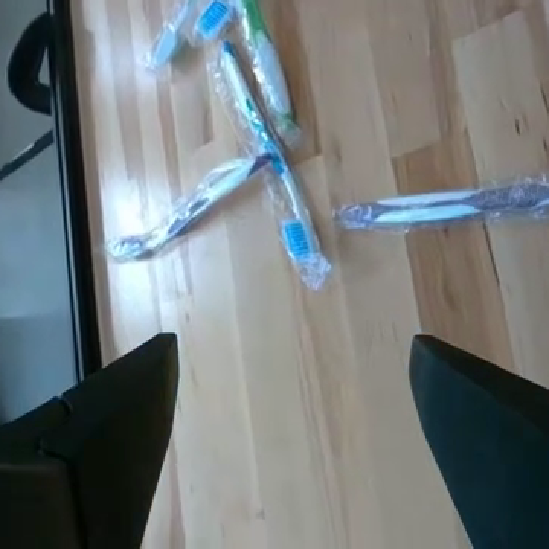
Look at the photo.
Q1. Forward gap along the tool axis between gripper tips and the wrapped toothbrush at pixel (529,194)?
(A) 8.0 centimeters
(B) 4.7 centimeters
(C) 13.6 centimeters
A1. (C)

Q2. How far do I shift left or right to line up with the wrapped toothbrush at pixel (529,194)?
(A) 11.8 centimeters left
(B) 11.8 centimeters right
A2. (B)

